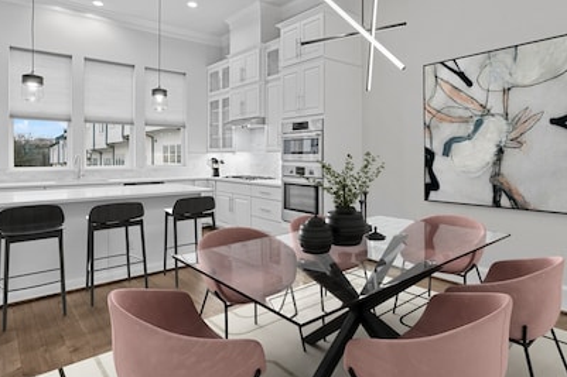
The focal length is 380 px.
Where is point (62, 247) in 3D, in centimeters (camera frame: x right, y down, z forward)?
(-181, 47, 323)

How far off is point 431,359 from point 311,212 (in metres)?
3.28

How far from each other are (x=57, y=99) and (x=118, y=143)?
3.52ft

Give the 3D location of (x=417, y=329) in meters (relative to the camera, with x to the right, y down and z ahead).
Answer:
(0.64, 0.66, 1.84)

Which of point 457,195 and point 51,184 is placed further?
point 51,184

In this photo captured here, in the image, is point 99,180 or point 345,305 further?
point 99,180

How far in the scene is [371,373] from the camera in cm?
144

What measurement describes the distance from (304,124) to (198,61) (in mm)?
3141

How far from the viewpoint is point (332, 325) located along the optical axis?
2.60 m

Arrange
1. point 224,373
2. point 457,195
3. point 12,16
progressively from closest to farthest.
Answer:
1. point 224,373
2. point 457,195
3. point 12,16

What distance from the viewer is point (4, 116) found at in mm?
5122

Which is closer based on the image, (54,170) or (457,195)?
(457,195)

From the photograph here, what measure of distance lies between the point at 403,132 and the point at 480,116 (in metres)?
0.85

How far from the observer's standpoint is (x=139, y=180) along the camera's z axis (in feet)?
20.4

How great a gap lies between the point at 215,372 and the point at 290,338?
4.50 feet

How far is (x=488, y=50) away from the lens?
332 cm

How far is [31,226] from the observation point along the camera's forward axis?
308 centimetres

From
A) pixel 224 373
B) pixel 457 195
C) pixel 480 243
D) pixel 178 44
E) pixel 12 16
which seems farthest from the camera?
pixel 178 44

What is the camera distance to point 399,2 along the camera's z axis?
160 inches

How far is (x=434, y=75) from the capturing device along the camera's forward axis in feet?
12.3

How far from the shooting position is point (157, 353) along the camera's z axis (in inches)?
51.0

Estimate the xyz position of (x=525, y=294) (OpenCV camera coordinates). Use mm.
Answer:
(1095, 473, 1720)

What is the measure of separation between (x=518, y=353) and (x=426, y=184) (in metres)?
1.80
